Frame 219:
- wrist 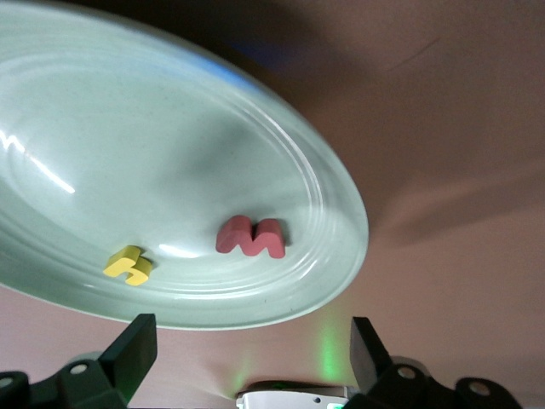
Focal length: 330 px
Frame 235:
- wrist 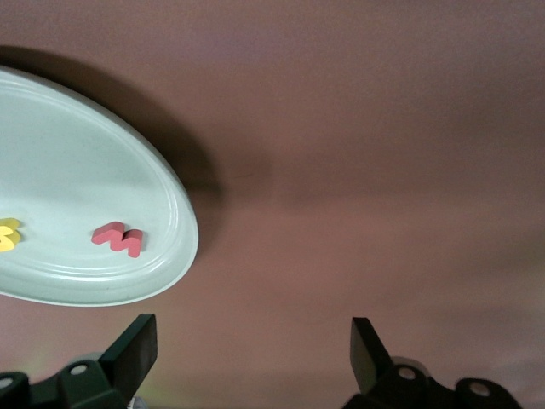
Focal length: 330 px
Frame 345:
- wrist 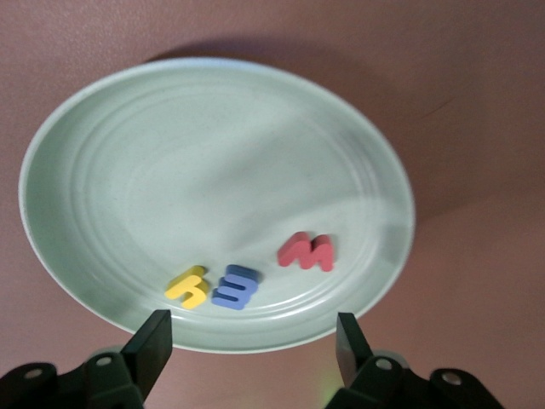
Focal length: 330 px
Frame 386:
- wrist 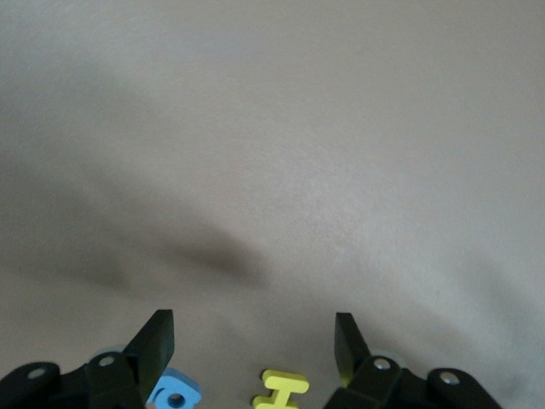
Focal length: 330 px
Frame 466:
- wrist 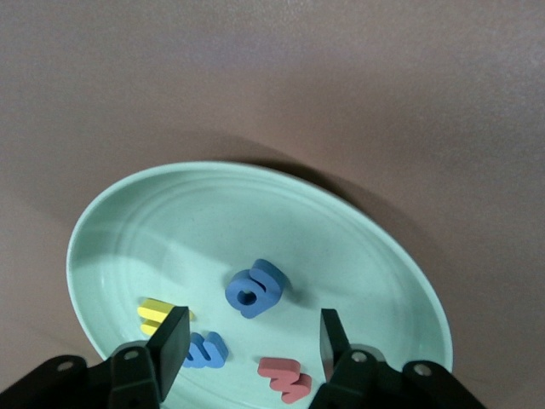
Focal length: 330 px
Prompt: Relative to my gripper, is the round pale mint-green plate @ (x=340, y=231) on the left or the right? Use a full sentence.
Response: To line up with the round pale mint-green plate @ (x=340, y=231), the gripper must shift right.

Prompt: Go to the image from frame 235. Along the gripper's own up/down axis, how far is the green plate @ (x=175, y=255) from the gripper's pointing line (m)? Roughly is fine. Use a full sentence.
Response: In the gripper frame, the vertical correction needed to align with the green plate @ (x=175, y=255) is 0.02 m up.

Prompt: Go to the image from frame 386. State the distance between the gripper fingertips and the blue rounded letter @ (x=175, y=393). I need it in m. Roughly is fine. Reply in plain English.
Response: Distance from the fingertips to the blue rounded letter @ (x=175, y=393): 0.08 m.

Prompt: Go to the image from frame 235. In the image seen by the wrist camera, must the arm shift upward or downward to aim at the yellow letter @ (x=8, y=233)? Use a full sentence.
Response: For the fingers to point right at the yellow letter @ (x=8, y=233), the wrist-cam view says move up.

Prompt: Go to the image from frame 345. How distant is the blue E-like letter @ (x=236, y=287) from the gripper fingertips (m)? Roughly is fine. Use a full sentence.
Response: The blue E-like letter @ (x=236, y=287) lies roughly 0.06 m from the fingertips.

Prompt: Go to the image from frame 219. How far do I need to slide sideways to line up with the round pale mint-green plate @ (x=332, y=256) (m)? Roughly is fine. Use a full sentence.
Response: The left-right offset of the round pale mint-green plate @ (x=332, y=256) with respect to the end effector is 0.04 m right.

